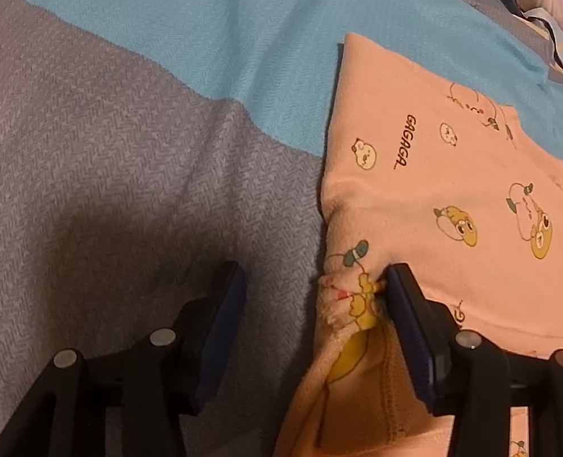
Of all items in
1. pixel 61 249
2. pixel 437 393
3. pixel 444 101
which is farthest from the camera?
pixel 444 101

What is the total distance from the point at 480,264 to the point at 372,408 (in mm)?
81

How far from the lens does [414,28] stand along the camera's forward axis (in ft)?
0.638

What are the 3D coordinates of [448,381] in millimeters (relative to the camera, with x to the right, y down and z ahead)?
(36, 35, 65)

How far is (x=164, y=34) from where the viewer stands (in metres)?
0.135

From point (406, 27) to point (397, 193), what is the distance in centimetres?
13.6

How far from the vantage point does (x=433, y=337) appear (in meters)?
0.075

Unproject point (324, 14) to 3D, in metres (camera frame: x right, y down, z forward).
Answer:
(0.022, -0.119, 0.166)

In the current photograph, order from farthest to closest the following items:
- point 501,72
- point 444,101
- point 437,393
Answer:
point 501,72
point 444,101
point 437,393

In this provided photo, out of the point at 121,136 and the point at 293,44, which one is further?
the point at 293,44

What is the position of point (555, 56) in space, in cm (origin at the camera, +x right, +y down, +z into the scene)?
(35.8, -21.8, 30.6)

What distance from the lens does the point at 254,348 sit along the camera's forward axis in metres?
0.110

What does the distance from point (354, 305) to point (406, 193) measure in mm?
58

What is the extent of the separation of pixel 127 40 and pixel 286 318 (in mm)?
135

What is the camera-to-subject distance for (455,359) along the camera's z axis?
0.227 ft

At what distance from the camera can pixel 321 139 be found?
5.62 inches

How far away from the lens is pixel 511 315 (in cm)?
13.4

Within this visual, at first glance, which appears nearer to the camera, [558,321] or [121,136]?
[121,136]

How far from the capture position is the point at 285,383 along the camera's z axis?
4.30 inches

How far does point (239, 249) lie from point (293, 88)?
0.077 meters

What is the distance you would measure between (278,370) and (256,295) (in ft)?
0.087

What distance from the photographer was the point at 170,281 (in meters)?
0.107

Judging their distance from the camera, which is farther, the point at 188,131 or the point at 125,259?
the point at 188,131
